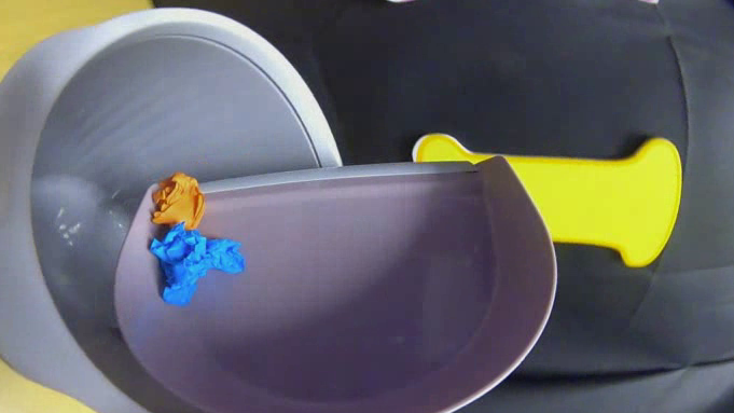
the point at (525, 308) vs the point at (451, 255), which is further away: point at (451, 255)
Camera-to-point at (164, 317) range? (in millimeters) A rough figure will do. 130
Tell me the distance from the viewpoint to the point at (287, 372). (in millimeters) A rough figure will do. 131
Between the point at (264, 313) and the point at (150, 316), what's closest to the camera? point at (150, 316)
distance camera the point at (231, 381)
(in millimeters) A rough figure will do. 123
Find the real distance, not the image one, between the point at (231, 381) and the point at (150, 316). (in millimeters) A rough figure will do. 49
